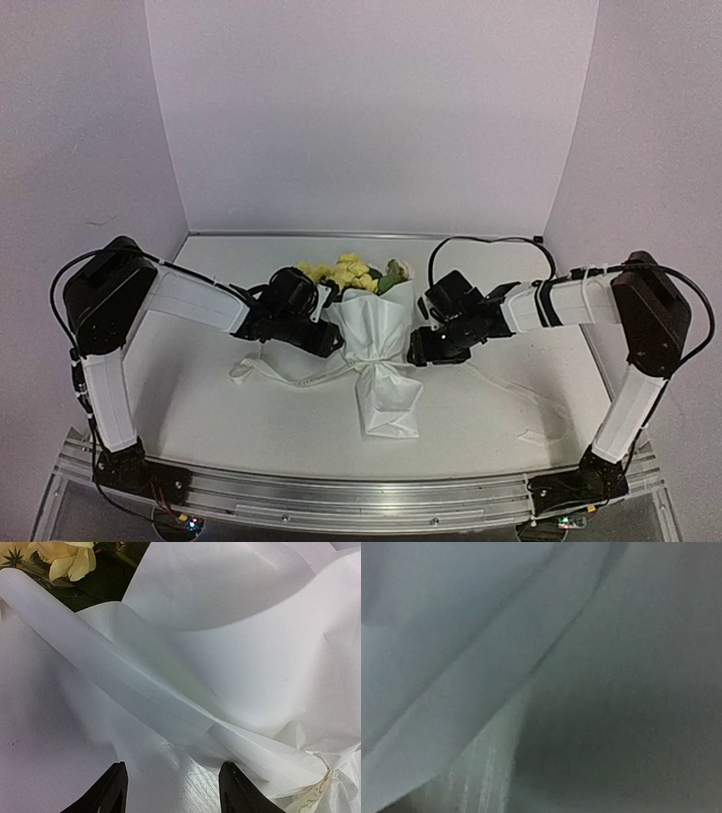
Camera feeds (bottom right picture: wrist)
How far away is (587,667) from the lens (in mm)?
122

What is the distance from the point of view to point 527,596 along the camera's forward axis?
0.416ft

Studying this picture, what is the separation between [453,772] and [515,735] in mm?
23

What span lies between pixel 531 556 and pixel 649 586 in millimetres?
33

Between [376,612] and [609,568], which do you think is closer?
[609,568]

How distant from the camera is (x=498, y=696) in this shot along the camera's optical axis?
0.130m

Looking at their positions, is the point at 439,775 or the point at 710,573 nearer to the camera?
the point at 710,573

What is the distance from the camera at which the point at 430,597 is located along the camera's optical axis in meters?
0.135

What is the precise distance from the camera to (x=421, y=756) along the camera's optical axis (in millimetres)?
137

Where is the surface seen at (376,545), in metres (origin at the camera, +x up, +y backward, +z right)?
(0.042, -0.142, -0.053)

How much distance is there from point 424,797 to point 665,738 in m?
0.074

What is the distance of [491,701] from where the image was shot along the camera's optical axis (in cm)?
13.1

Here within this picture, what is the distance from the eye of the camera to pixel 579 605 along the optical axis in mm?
122

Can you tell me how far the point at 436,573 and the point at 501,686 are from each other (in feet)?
0.127

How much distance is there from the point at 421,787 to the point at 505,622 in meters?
0.056

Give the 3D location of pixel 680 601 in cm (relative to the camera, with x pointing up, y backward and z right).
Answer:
(1.9, -11.4, 3.5)

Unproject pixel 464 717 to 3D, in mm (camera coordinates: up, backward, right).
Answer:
(-11, -133, -22)

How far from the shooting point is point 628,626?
118mm

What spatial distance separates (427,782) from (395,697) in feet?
0.090

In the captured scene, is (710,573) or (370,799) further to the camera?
(370,799)

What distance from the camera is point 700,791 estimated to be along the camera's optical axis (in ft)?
0.371
